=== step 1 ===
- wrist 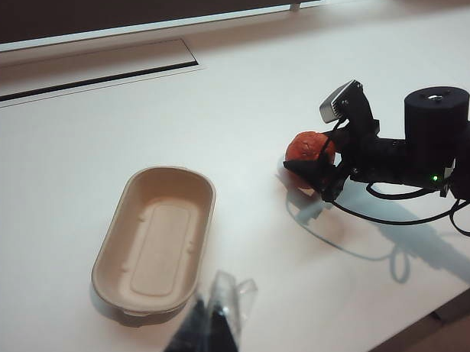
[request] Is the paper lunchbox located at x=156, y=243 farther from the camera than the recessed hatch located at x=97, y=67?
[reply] no
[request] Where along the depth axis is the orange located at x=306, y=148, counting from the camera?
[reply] Relative to the camera, the orange located at x=306, y=148 sits at a depth of 49.1 centimetres.
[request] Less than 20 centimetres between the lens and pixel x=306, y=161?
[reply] no
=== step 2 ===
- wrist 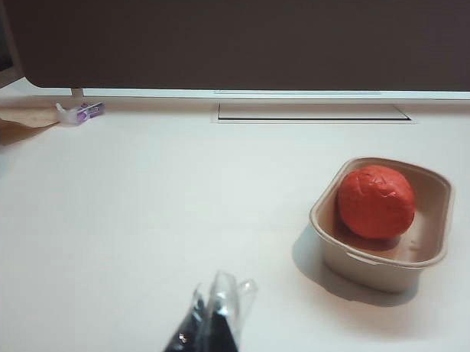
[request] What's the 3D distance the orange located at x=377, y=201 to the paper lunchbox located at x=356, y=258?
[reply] As the crow flies, the orange located at x=377, y=201 to the paper lunchbox located at x=356, y=258 is 7.5 centimetres.
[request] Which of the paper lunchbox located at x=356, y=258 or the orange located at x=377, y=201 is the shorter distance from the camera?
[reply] Weighing the paper lunchbox located at x=356, y=258 against the orange located at x=377, y=201 for camera distance, the nearer is the paper lunchbox.
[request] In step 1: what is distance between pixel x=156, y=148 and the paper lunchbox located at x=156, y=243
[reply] In the real scene, pixel x=156, y=148 and the paper lunchbox located at x=156, y=243 are separated by 16.8 centimetres, point to point.
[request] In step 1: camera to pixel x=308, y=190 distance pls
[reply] The depth at pixel x=308, y=190 is 53.4 centimetres.
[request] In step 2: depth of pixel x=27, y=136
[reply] Judging by eye, pixel x=27, y=136 is 59.8 centimetres from the camera.
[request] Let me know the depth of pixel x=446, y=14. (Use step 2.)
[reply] Pixel x=446, y=14 has a depth from the camera of 68.9 centimetres.
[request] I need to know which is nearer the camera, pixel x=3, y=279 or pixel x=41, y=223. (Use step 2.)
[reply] In the comparison between pixel x=3, y=279 and pixel x=41, y=223, the closer to the camera is pixel x=3, y=279.
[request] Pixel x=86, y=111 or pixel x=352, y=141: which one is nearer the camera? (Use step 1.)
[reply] Weighing pixel x=86, y=111 against pixel x=352, y=141 for camera distance, the nearer is pixel x=352, y=141.
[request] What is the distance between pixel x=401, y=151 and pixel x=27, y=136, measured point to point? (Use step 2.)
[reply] Measured point to point, pixel x=401, y=151 and pixel x=27, y=136 are 62.1 centimetres apart.
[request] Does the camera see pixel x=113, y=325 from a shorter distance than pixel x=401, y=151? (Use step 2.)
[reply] yes
